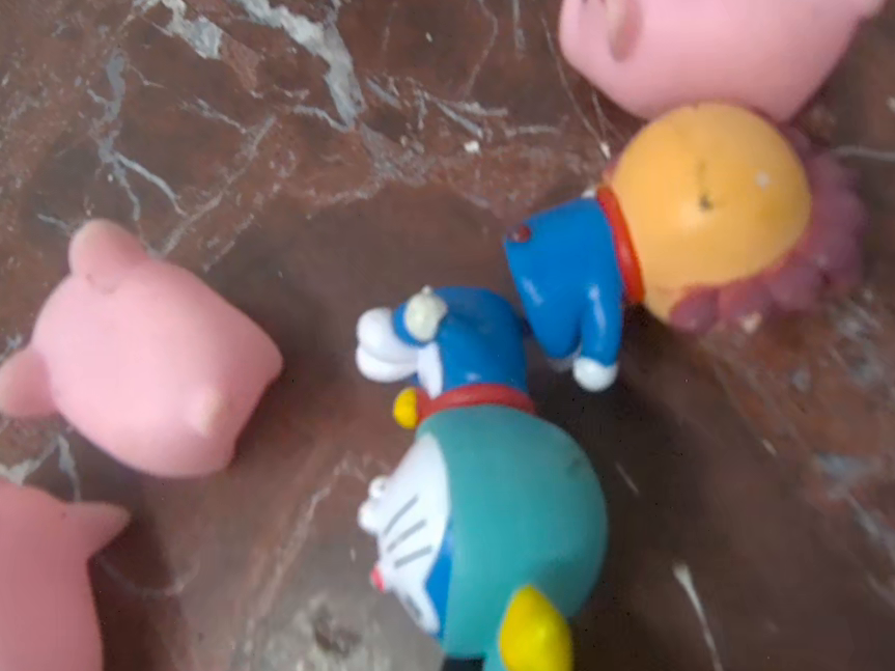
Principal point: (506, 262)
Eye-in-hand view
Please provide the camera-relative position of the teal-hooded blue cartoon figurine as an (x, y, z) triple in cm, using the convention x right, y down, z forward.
[-0.1, 2.5, 7.9]
